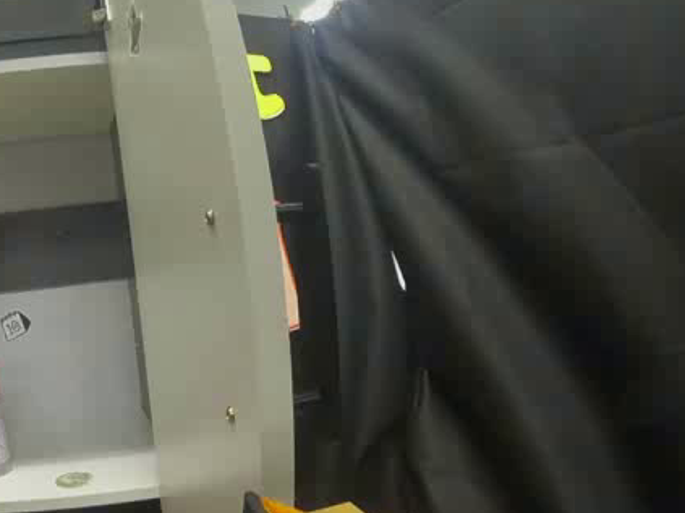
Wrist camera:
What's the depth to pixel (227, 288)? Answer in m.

That's 0.202 meters.

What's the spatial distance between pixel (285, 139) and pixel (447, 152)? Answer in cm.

Roughly 38.4 centimeters in a straight line.

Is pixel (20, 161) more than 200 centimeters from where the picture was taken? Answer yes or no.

no

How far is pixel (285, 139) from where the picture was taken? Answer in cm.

I'd say 118.9 centimeters.

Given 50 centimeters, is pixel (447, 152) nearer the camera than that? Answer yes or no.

no

